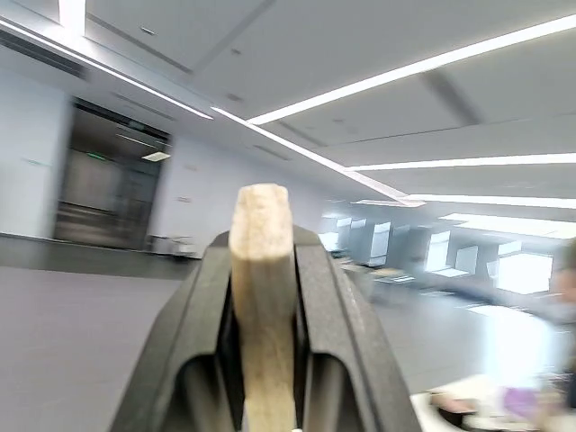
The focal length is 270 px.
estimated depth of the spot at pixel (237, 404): 6.5cm.
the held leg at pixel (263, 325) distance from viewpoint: 6.5cm.
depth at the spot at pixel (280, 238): 6.4cm.
